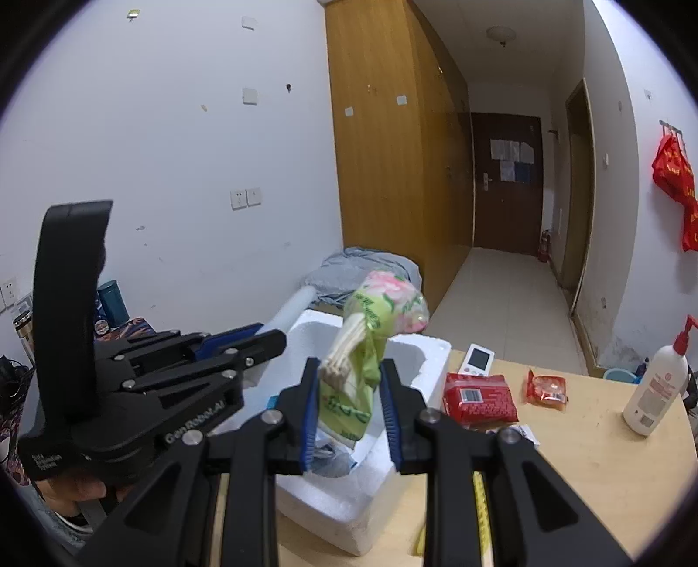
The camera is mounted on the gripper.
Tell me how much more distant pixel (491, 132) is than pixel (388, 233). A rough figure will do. Approx. 1.2m.
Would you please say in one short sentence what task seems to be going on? A gripper is moving a soft green package into or out of a white foam box.
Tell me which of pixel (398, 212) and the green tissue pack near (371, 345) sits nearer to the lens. The green tissue pack near (371, 345).
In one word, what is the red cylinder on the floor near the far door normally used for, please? Firefighting
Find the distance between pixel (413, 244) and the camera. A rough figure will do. Approx. 1.6m.
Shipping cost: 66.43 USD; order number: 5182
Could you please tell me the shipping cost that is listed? 66.43 USD
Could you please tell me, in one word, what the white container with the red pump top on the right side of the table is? Bottle
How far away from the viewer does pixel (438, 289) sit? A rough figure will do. Approx. 2.1m.
